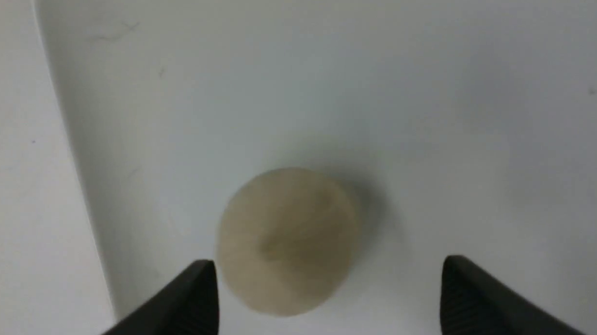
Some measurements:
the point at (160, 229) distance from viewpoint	18.8cm
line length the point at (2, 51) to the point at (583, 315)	26.4cm
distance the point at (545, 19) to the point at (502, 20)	1.3cm
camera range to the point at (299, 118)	17.0cm
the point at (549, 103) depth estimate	14.7cm
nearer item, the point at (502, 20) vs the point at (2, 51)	The point at (502, 20)
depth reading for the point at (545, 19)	14.5cm
